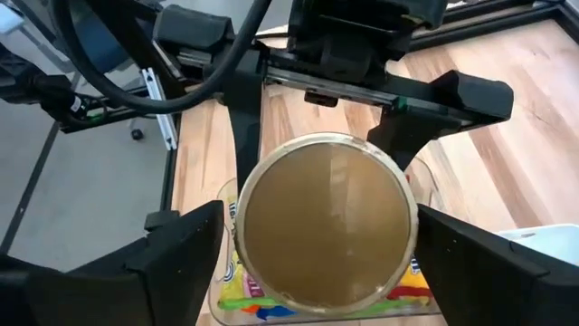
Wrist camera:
Is the gold lid less than 1 inch from where the fingers end? (Y/N) -> Y
